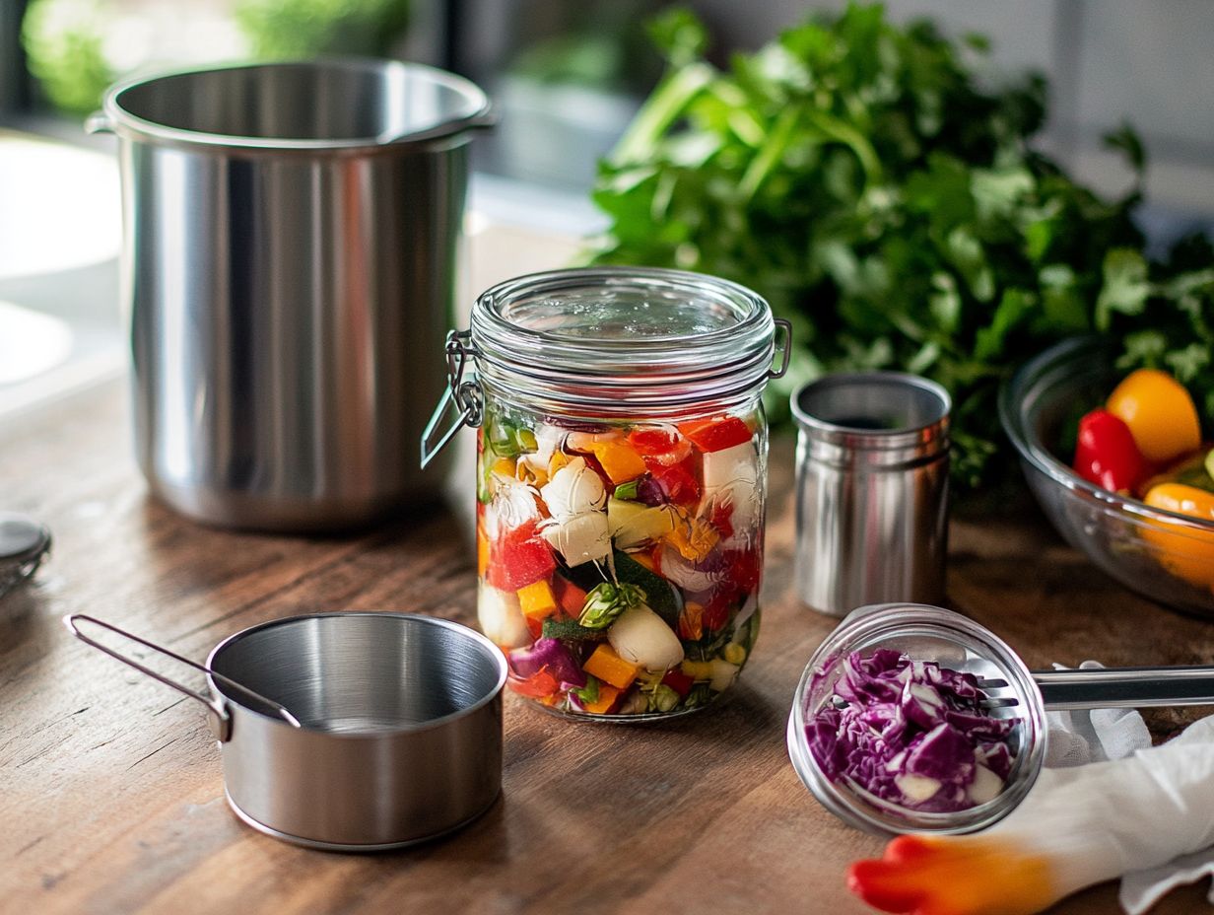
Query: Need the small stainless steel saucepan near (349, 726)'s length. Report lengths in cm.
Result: Roughly 14.3 centimetres at its longest.
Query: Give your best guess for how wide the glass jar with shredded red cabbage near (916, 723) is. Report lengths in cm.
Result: 8.2 centimetres
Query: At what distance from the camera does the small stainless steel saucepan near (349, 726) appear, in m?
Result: Roughly 0.776 metres from the viewpoint.
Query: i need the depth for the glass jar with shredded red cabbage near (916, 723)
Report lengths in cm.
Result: Estimated at 73.1 centimetres.
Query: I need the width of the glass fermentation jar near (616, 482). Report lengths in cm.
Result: Around 11.7 centimetres across.
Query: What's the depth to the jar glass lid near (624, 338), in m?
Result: 0.763 metres, roughly.
